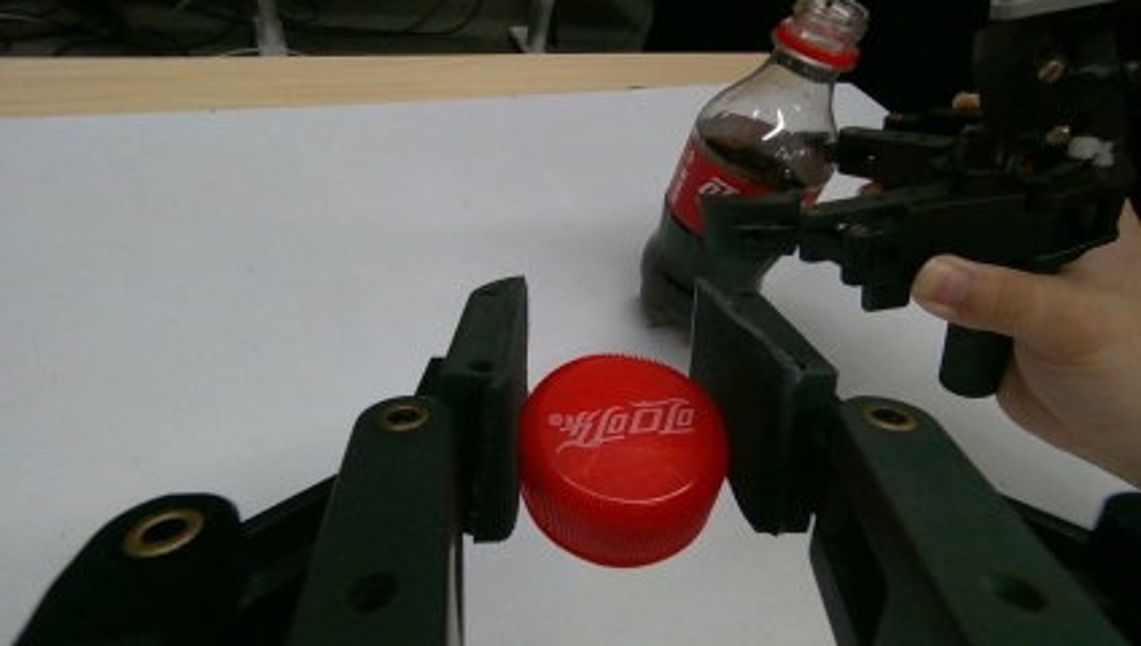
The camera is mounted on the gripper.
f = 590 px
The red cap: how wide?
roughly 3.1 cm
